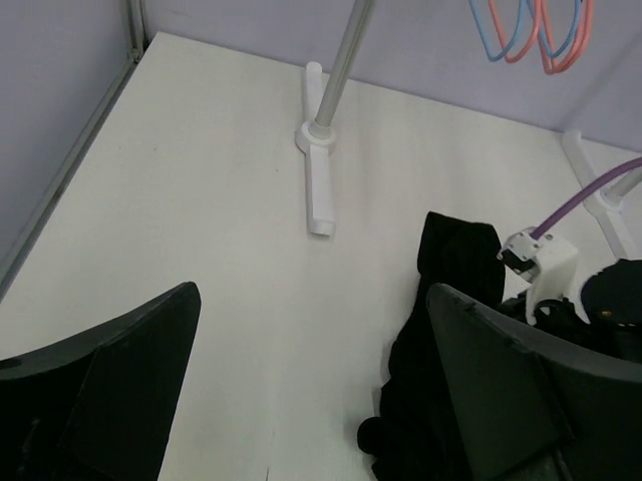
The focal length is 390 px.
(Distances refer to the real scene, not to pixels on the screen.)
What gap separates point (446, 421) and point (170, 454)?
0.874 feet

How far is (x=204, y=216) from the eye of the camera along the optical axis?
0.498 m

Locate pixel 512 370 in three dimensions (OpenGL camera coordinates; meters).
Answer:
(0.043, -0.029, -0.088)

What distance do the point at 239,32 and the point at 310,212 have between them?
0.392 m

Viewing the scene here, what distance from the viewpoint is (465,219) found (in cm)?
60.5

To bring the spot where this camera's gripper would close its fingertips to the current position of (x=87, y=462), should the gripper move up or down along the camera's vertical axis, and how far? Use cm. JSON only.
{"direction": "down", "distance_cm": 2.5}

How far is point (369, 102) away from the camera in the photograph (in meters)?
0.719

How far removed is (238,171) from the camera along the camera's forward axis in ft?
1.812

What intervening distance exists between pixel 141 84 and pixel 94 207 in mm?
247

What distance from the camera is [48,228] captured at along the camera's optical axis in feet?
1.447

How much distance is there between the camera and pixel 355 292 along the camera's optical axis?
19.19 inches

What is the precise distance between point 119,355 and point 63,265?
408 millimetres

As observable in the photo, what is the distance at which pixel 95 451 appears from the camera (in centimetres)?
8.0

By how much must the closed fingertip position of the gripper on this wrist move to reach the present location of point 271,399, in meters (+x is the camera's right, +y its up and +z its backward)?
(-0.050, -0.139, -0.247)

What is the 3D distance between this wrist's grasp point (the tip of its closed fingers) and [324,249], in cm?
36.3

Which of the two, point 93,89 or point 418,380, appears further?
point 93,89

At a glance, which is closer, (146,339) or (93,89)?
(146,339)

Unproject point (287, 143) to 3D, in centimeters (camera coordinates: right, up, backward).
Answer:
(-5.4, 15.6, -60.6)

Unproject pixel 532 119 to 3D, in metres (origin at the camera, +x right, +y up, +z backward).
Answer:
(0.435, 0.258, -0.804)

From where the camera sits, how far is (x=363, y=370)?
1.426ft

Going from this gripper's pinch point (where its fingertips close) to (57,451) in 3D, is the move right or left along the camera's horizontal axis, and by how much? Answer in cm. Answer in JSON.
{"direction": "left", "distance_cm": 4.5}

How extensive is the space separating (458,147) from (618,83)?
0.338m

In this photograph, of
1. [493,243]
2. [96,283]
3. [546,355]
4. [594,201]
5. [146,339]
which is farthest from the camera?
[594,201]

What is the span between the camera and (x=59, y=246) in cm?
43.3

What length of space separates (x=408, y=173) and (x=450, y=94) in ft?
0.823

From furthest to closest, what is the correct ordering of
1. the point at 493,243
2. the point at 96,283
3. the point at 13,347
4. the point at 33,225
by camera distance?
the point at 493,243 > the point at 33,225 > the point at 96,283 > the point at 13,347

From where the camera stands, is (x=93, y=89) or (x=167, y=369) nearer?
(x=167, y=369)
